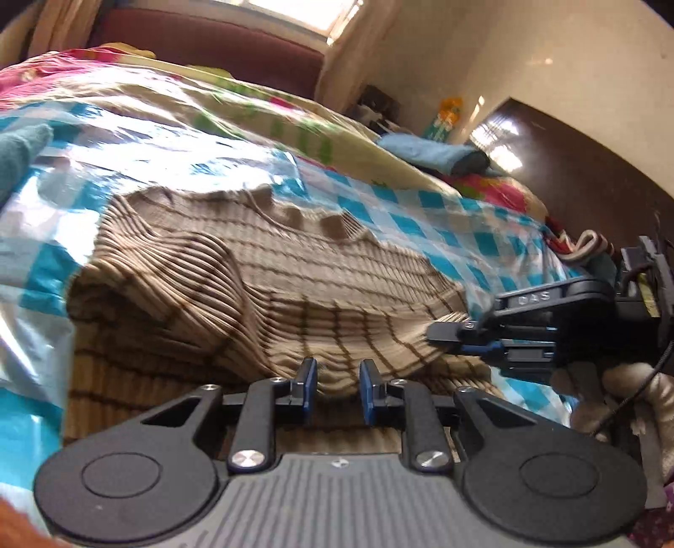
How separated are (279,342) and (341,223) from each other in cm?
19.7

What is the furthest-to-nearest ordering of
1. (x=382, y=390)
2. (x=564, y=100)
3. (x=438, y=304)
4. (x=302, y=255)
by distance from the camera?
(x=564, y=100) > (x=438, y=304) > (x=302, y=255) > (x=382, y=390)

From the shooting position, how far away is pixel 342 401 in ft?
0.632

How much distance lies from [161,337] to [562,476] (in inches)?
7.28

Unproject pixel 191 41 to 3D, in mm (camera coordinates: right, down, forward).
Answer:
(-893, -1516, 1277)

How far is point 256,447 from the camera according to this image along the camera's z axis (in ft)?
0.211

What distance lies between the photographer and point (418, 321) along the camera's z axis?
0.294 m

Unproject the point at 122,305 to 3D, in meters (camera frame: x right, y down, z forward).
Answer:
(-0.120, 0.008, 0.145)

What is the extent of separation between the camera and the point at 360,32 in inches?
57.25

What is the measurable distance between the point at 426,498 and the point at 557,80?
5.961ft

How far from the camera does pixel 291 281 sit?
0.841 feet

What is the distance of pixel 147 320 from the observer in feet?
0.501

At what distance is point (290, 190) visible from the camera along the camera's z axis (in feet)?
1.302

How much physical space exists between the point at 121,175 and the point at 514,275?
2.265ft

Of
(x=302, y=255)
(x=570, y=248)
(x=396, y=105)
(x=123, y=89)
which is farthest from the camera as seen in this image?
(x=396, y=105)

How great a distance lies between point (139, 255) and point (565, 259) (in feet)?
2.962

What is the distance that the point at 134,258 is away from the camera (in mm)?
145

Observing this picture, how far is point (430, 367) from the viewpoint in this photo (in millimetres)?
255

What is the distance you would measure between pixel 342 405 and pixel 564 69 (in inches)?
71.61

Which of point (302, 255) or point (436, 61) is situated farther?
point (436, 61)

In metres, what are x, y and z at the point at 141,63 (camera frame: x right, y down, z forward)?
(-0.641, -0.742, 0.654)

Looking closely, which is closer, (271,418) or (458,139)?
(271,418)
